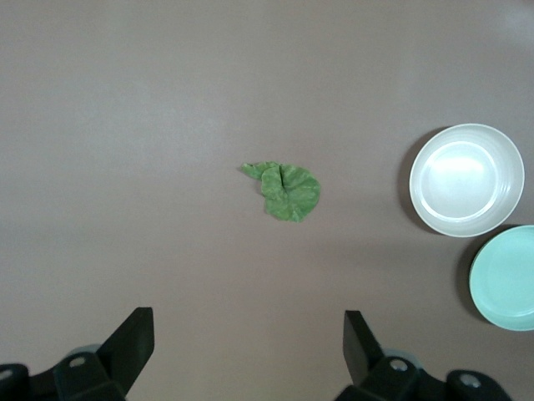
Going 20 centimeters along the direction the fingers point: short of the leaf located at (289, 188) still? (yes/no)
yes
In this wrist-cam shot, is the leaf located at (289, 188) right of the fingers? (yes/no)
yes
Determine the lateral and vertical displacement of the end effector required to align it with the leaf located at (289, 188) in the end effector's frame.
4.6 centimeters right / 5.4 centimeters up
